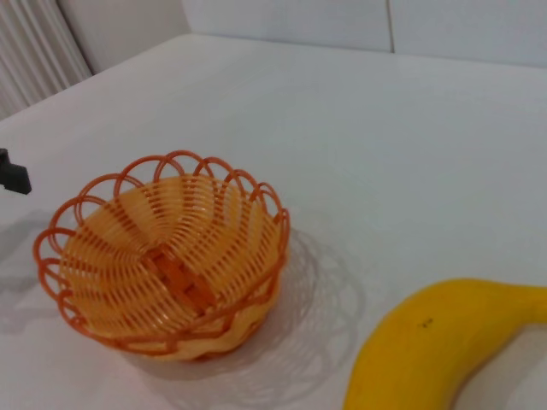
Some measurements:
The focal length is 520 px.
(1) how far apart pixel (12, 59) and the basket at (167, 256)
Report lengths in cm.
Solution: 144cm
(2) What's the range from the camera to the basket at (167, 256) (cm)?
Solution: 34cm
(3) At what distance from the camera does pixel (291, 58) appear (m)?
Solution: 0.61m
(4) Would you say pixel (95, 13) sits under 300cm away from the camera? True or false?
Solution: true
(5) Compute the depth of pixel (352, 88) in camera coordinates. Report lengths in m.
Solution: 0.49m
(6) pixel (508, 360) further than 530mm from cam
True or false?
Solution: false
